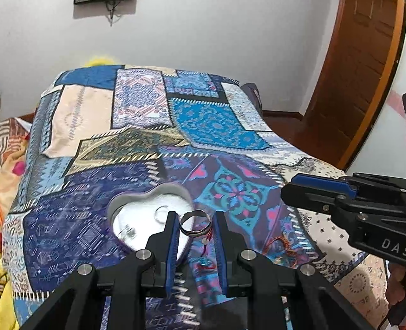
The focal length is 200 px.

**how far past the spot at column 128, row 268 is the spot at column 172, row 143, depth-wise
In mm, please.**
About 304 mm.

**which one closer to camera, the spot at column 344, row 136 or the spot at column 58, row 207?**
The spot at column 58, row 207.

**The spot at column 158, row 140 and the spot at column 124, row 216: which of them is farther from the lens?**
The spot at column 158, row 140.

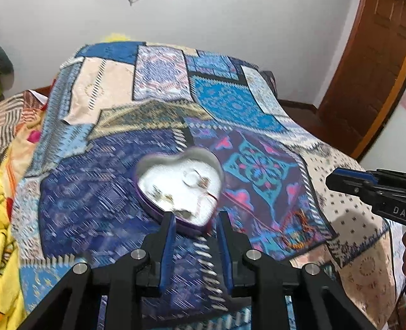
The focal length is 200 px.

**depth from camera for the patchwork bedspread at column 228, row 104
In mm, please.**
About 562 mm.

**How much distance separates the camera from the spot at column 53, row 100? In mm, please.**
About 366 mm.

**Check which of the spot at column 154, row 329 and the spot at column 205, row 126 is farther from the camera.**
The spot at column 205, row 126.

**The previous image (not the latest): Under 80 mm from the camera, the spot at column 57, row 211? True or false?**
False.

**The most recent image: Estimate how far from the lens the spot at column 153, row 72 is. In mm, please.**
About 552 mm.

